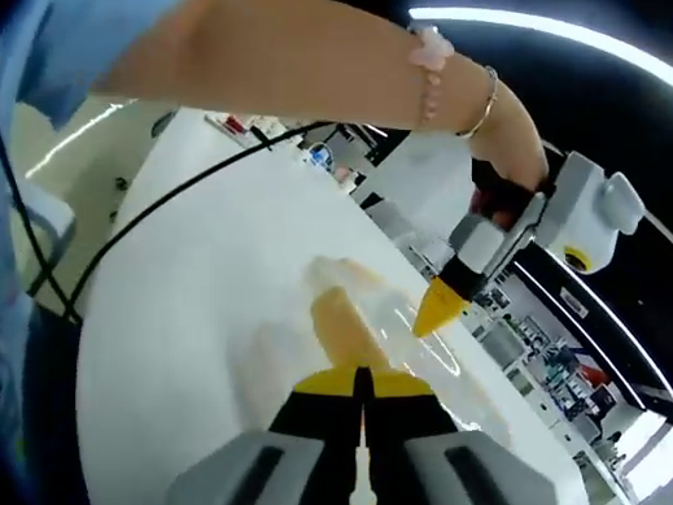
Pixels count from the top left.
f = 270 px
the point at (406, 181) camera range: 326.9 cm
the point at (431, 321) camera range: 18.4 cm
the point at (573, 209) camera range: 11.8 cm
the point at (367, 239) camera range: 92.9 cm
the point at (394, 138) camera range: 378.2 cm
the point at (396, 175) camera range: 341.4 cm
